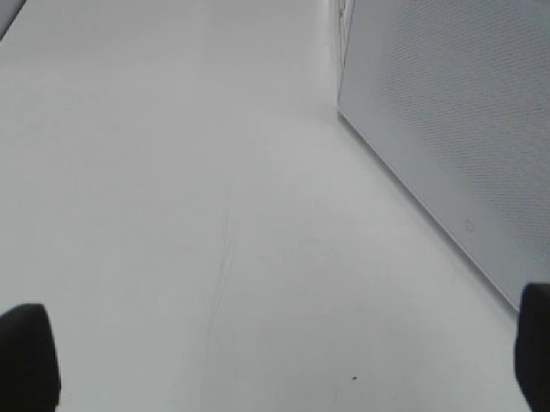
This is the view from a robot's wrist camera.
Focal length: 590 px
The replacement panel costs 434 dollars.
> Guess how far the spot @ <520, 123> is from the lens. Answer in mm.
Roughly 353 millimeters.
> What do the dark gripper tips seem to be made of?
They seem to be made of black rubber or plastic.
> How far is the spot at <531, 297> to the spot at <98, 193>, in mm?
Roughly 415 millimeters.
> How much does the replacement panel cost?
The replacement panel costs 434 dollars.
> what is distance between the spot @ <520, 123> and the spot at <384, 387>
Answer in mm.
Roughly 184 millimeters.
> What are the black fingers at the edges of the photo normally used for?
They are normally used for gripping and picking up objects.
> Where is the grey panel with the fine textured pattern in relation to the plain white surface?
It is next to the plain white surface, on the right side of the view.
